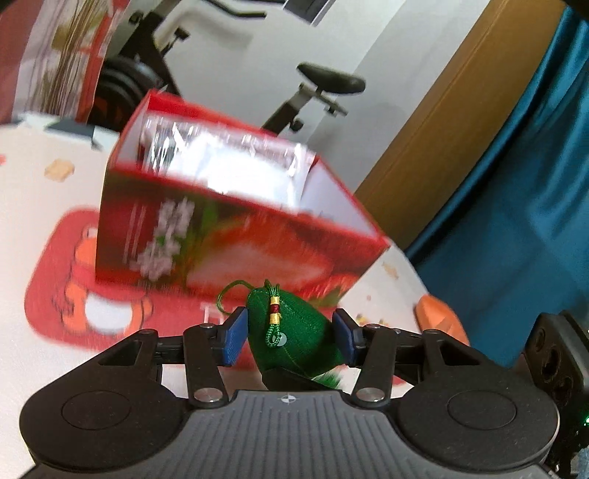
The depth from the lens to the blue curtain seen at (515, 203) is nineteen inches.
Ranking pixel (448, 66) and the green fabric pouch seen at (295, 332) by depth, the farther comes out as pixel (448, 66).
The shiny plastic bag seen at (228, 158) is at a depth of thirteen inches.
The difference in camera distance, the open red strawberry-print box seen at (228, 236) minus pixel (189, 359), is six inches.
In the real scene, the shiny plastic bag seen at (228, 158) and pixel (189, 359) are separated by eleven inches, point to point.
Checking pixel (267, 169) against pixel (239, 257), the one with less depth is pixel (239, 257).
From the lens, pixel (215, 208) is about eight inches away.
